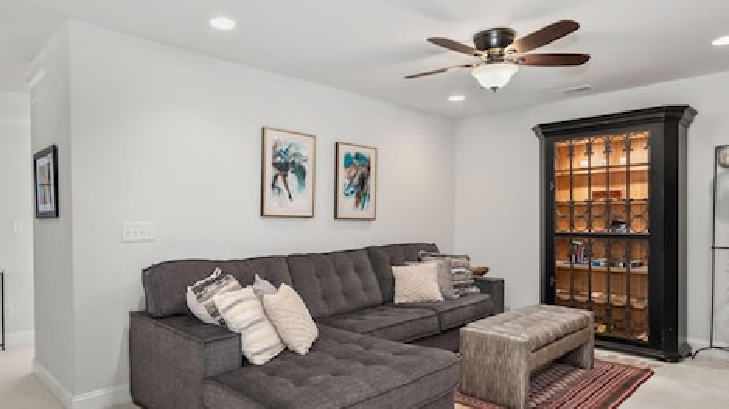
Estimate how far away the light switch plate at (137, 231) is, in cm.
330.5
